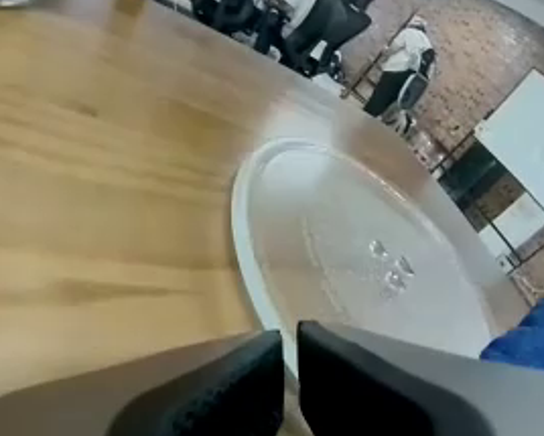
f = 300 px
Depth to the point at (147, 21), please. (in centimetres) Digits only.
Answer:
26.7
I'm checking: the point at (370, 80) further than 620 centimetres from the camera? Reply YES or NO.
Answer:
NO.
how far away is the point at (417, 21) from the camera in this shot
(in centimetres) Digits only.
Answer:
343.7
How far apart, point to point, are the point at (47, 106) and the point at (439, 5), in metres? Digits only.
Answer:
4.792
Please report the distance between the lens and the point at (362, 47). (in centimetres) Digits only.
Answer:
393.1
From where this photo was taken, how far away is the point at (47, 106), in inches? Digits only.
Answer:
5.2
